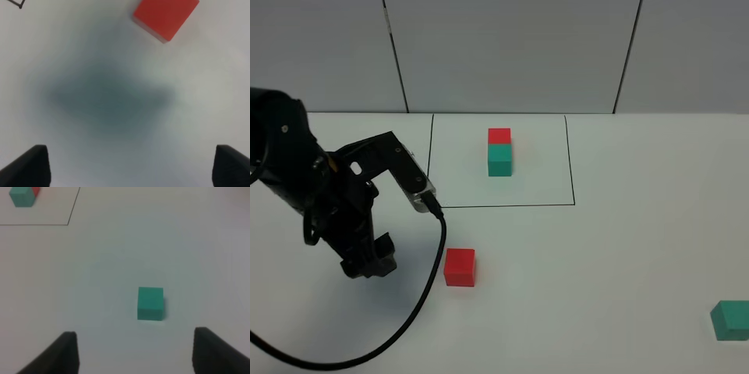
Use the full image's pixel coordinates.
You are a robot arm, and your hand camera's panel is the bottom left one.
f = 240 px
| fingertips to the teal-green cube located at (150, 304) | 25 centimetres |
